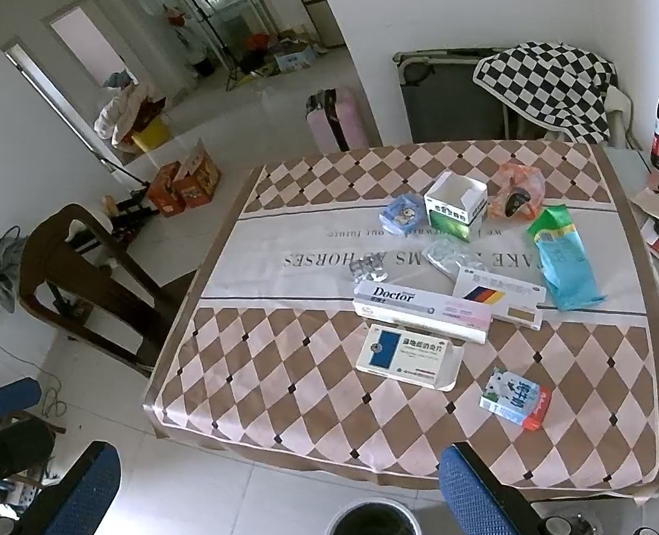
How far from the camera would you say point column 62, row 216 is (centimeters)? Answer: 100
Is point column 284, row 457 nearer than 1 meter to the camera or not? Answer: Yes.
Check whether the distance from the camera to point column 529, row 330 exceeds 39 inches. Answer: No.
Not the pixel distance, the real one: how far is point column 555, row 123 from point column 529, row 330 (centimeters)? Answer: 92
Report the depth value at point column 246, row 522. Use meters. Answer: 1.04
